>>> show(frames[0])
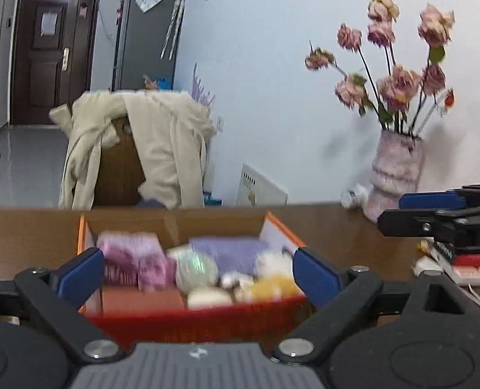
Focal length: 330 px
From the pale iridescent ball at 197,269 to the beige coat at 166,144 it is 81.1 cm.
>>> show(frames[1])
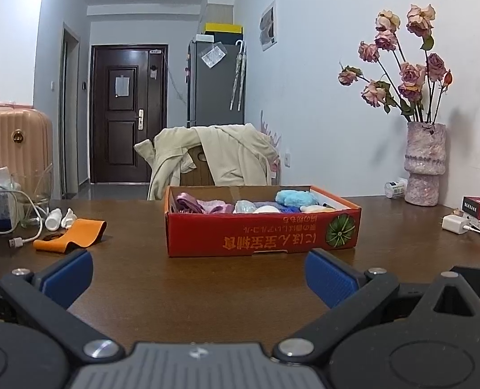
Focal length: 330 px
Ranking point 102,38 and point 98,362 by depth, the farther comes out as point 102,38.
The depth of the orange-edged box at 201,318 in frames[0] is 34.8 cm.
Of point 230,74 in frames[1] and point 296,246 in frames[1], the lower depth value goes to point 296,246 in frames[1].
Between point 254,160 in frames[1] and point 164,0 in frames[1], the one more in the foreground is point 254,160 in frames[1].
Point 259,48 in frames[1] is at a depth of 272.5 cm.
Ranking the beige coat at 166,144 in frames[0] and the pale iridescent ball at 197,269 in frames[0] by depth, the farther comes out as the beige coat.
